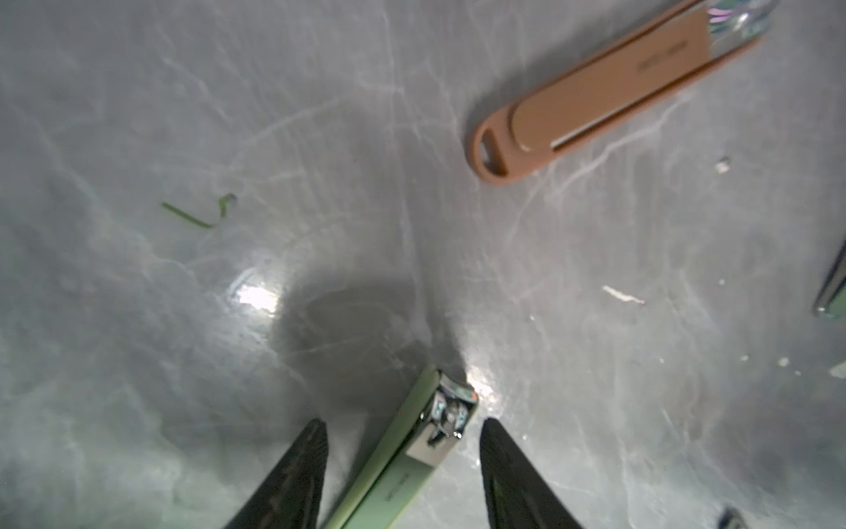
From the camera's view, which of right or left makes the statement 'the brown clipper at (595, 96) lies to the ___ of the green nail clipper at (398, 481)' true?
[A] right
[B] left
A
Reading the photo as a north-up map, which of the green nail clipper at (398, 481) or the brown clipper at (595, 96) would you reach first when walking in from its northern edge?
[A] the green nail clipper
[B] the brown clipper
B
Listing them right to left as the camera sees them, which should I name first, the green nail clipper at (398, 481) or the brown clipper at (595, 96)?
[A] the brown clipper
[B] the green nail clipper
A
